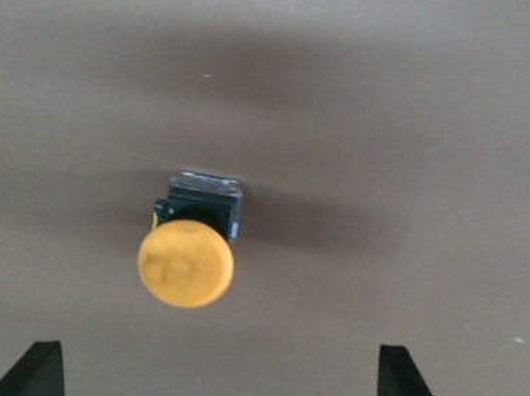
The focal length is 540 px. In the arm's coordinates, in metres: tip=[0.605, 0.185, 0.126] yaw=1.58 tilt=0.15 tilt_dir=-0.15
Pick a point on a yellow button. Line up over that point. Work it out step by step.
Yellow button: at (185, 259)
Going straight down, the gripper lands at: (236, 273)
Offset right in the picture ≈ -0.021 m
Offset up in the picture ≈ 0.006 m
Picture right, in the arm's axes = (cos(yaw), sin(yaw)) = (cos(1.58), sin(1.58)) = (-0.009, 1.000)
Picture up, in the arm's axes = (-sin(yaw), cos(yaw)) = (-1.000, -0.009)
Move = offset right · picture right + offset up · picture up = -0.021 · (-0.009, 1.000) + 0.006 · (-1.000, -0.009) = (-0.006, -0.021) m
Goal = tip + move = (0.605, 0.185) + (-0.006, -0.021) = (0.599, 0.164) m
Length of the move = √((-0.006)² + (-0.021)²) = 0.022 m
Lined up before the move (within 0.02 m)? 0.022 ≥ 0.02, so no
